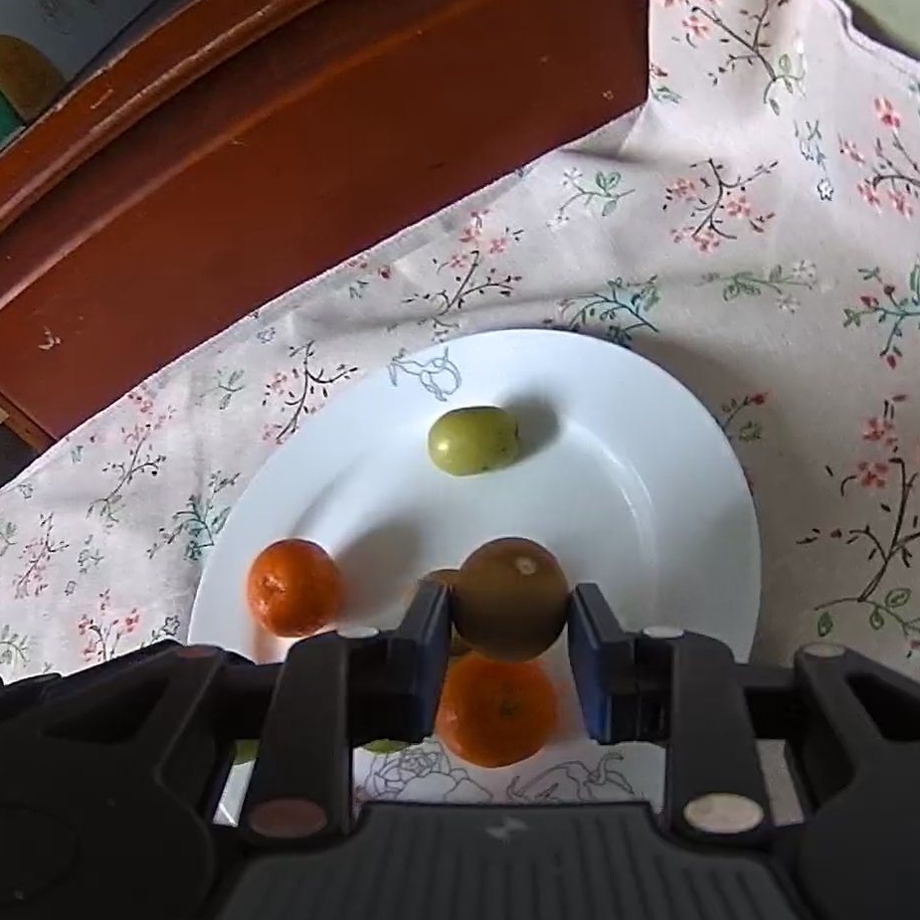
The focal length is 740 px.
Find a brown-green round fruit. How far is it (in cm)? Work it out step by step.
Location: (511, 599)
Edge pixels: (486, 544), (529, 660)
Size in the image = √((529 − 486)² + (660 − 544)²) = 124 px
Real size ≈ 2.4 cm
Distance = focal length × real size ÷ size in the image = 740 × 2.4 ÷ 124 = 14.3 cm
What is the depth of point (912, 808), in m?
0.053
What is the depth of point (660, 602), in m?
0.199
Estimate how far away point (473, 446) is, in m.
0.244
